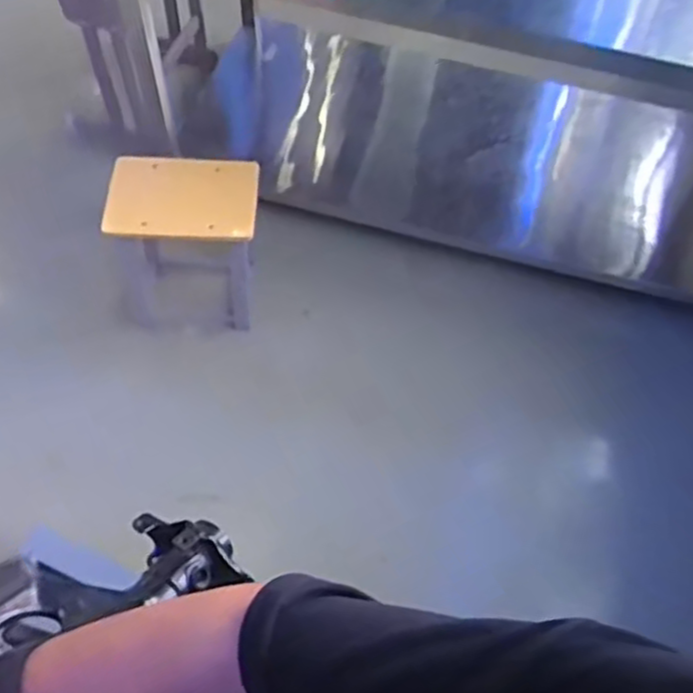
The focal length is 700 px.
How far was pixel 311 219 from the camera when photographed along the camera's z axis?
83.07 inches

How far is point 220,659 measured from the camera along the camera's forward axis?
385 mm

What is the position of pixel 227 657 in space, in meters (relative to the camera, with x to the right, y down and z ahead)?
(-0.065, 0.170, 0.385)

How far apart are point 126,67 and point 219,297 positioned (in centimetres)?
72.0

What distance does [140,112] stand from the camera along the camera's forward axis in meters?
2.051

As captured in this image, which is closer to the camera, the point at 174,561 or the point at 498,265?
the point at 174,561

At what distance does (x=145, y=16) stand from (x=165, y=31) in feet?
2.637

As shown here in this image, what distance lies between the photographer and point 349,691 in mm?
332

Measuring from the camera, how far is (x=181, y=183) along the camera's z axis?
1671mm

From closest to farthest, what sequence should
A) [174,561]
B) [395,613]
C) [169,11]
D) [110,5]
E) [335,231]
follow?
[395,613]
[174,561]
[110,5]
[335,231]
[169,11]

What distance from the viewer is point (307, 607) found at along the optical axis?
384 mm

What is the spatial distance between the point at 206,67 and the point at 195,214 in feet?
4.025

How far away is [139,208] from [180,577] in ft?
3.468

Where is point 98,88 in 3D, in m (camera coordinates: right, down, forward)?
(-0.739, -0.769, 2.093)

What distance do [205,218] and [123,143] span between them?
78.2 centimetres

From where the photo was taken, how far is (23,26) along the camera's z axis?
2101 mm

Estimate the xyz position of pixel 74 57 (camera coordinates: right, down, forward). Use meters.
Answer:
(-0.803, -0.853, 2.072)

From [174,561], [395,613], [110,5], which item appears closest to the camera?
[395,613]

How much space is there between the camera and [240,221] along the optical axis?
63.08 inches

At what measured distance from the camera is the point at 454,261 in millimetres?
2031

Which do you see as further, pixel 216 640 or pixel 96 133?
pixel 96 133

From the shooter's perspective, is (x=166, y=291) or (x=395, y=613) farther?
(x=166, y=291)

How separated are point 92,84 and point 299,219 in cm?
73.4
